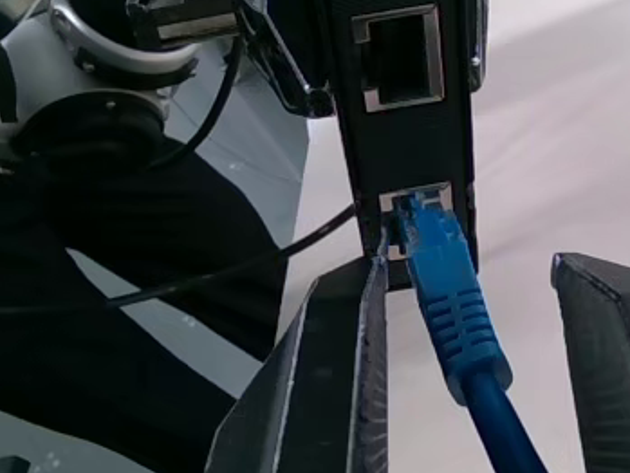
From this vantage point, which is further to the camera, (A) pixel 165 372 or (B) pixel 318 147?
(A) pixel 165 372

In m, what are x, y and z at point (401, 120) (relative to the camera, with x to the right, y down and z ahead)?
(0.014, -0.018, 0.112)

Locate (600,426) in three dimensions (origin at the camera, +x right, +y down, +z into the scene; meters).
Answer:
(0.032, 0.021, 0.076)

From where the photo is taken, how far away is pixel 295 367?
71mm

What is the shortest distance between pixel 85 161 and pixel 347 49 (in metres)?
0.24

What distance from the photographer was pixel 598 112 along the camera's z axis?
343 mm

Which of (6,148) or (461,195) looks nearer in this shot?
(461,195)

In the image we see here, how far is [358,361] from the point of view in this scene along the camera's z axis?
0.231 feet

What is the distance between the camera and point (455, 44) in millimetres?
105

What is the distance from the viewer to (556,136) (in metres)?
0.35

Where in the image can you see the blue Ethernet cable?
(463, 325)

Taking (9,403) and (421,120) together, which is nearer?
(421,120)

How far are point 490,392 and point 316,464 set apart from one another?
32mm

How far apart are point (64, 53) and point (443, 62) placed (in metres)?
0.23

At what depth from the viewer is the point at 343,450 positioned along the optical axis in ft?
0.20

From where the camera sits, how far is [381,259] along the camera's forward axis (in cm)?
10.0

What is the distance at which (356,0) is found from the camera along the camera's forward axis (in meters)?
0.10

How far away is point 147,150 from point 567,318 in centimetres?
25.6
